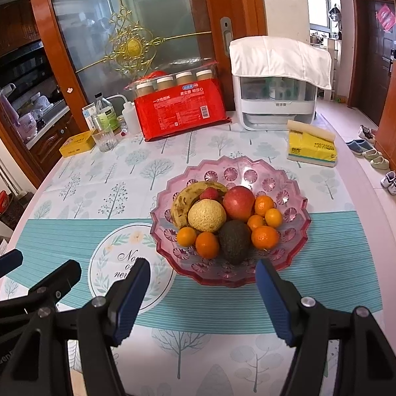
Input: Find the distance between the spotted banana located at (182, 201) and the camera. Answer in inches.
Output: Its depth is about 14.5 in.
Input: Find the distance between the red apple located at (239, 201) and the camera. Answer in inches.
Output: Its depth is about 13.7 in.
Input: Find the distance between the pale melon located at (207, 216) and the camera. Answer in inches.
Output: Its depth is about 13.0 in.
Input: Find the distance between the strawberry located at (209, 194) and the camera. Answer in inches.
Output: Its depth is about 14.5 in.
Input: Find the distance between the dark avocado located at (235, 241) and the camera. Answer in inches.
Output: Its depth is about 12.1 in.
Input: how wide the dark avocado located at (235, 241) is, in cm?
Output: The dark avocado located at (235, 241): about 5.1 cm.
